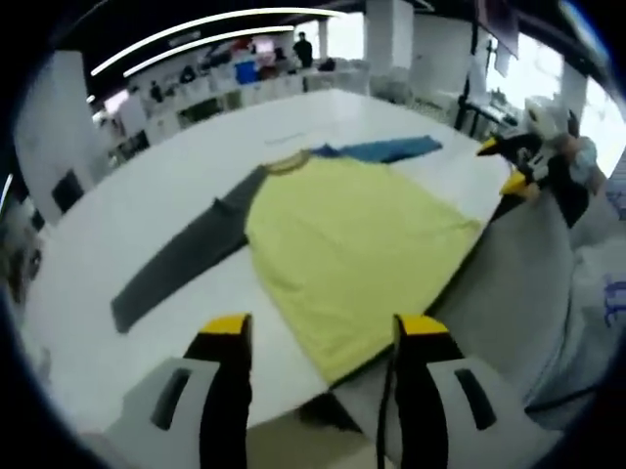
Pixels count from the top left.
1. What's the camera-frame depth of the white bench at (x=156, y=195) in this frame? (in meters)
Roughly 0.432m
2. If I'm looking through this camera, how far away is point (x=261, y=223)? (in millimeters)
Roughly 343mm
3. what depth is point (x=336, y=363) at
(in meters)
Roughly 0.196m
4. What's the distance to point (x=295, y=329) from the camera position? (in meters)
Roughly 0.225m
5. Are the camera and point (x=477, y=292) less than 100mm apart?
No
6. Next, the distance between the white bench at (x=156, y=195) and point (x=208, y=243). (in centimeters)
Roughly 30.2cm
